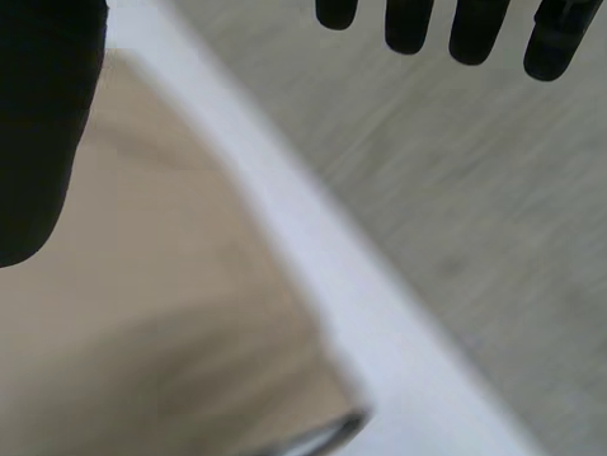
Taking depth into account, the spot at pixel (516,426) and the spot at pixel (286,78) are 547 mm apart.
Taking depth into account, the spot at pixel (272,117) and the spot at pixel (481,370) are 446 mm apart.
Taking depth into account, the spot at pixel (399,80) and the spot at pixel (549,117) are 186 mm apart.
